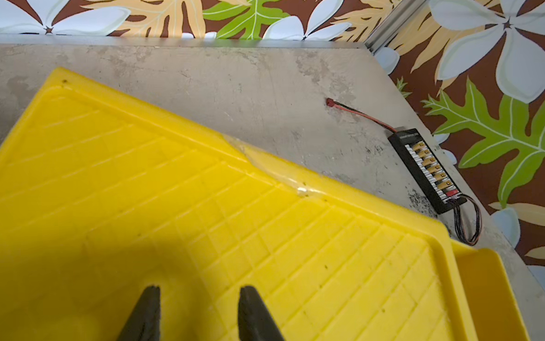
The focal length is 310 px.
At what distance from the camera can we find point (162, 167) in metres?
0.12

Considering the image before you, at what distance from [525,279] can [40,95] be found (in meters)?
0.74

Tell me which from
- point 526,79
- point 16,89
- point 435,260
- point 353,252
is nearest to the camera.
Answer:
point 353,252

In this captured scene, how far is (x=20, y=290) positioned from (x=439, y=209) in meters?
0.61

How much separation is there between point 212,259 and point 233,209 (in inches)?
0.82

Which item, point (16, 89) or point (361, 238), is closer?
point (361, 238)

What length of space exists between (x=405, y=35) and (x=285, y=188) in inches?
30.16

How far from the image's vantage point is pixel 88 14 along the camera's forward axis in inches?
14.78

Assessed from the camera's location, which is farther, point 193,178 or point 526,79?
point 526,79

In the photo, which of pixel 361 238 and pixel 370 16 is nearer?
pixel 361 238

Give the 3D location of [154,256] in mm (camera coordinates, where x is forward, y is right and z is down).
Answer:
(101, -39, 27)

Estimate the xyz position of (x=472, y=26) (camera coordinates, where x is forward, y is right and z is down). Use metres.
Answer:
(0.689, 0.384, -0.272)

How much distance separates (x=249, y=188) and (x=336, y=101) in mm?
492

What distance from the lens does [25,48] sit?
32.1 centimetres

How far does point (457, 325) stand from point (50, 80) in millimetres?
191

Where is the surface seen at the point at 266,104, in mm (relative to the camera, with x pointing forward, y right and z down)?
(503, -13, -101)

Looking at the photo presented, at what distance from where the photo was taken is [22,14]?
1.074 feet

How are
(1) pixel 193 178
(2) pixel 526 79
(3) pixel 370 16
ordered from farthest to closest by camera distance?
1. (3) pixel 370 16
2. (2) pixel 526 79
3. (1) pixel 193 178

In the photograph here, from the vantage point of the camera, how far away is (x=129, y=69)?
0.39m

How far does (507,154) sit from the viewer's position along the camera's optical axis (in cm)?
70.0

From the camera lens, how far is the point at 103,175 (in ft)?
0.33

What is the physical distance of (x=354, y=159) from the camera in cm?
55.0

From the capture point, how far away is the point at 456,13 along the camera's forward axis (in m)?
0.70
